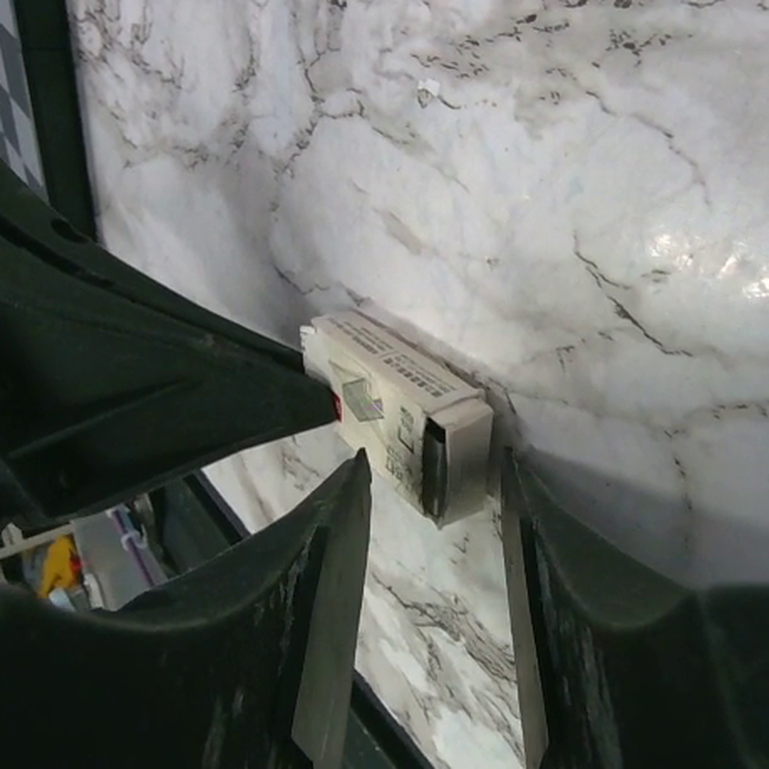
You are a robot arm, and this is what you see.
Input: How far should I advance the hand so its fingertips are level with the box at (421,421)?
Output: 0.6 centimetres
